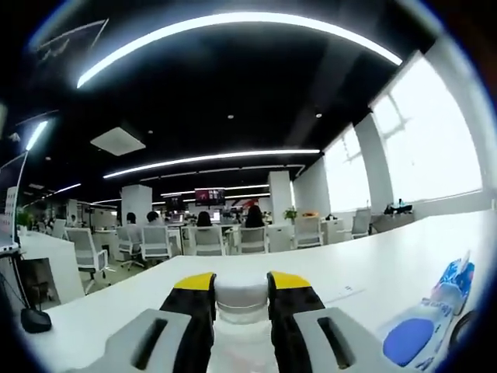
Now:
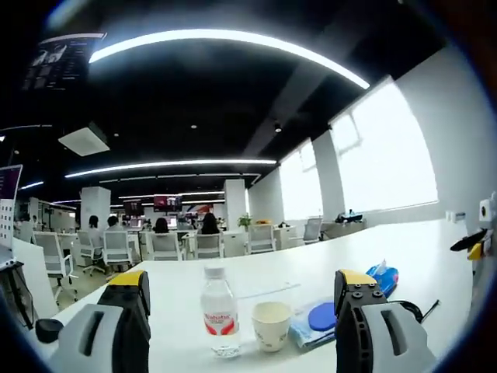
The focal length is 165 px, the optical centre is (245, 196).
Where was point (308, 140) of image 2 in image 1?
[350, 125]
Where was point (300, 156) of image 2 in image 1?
[343, 143]
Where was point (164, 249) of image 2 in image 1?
[206, 243]
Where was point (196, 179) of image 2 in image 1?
[238, 172]
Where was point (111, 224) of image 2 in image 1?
[150, 220]
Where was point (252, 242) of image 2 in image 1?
[299, 236]
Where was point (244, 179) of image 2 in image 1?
[288, 170]
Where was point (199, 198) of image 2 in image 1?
[244, 192]
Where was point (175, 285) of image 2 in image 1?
hidden
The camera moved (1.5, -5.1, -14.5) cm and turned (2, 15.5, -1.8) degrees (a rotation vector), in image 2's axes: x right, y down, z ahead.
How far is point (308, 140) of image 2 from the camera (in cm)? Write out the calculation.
In image 1: (350, 125)
Lens distortion: too large to triangulate
Estimated depth ≈ 354.2 cm
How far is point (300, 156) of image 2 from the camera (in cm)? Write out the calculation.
In image 1: (343, 143)
Lens distortion: too large to triangulate
Estimated depth ≈ 393.8 cm
